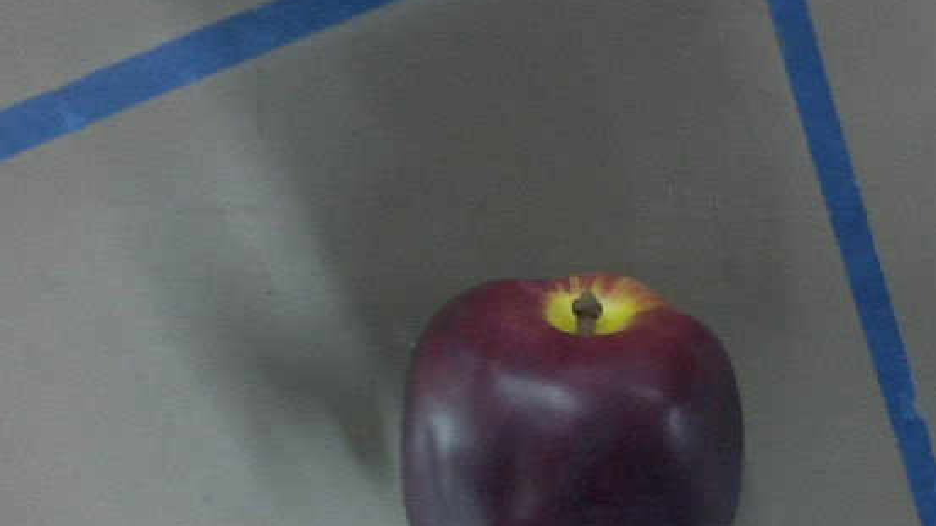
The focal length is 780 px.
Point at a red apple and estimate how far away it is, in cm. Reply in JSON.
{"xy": [572, 416], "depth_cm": 14.7}
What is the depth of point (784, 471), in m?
0.226
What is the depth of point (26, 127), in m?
0.179
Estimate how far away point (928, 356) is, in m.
0.225
